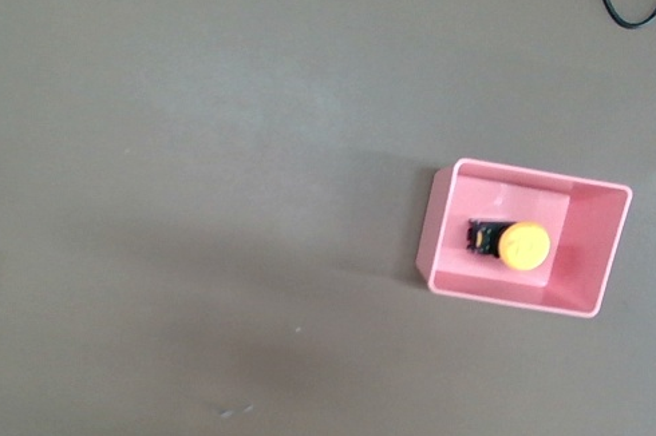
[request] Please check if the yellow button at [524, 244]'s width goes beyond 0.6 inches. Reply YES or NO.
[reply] YES
